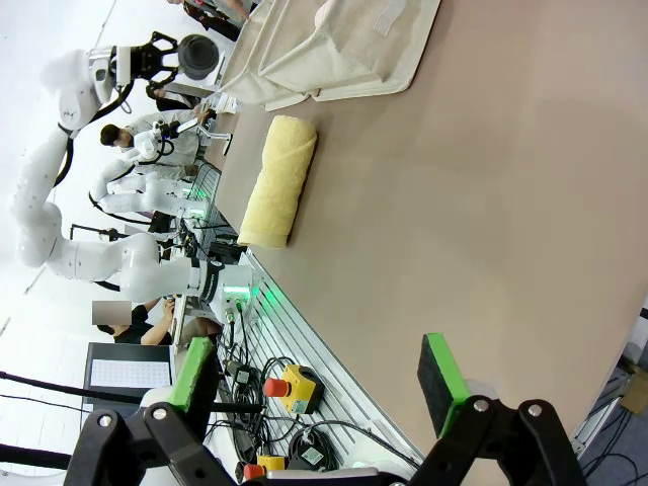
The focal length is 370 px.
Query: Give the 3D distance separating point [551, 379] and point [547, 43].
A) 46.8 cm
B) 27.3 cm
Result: B
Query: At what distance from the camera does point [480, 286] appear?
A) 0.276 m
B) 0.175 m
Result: A
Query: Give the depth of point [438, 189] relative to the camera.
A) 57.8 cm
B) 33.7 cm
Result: B
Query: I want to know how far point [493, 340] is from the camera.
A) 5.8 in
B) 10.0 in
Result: B
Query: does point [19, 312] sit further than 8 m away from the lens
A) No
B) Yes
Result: A
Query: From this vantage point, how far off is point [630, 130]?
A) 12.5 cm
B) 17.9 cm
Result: B
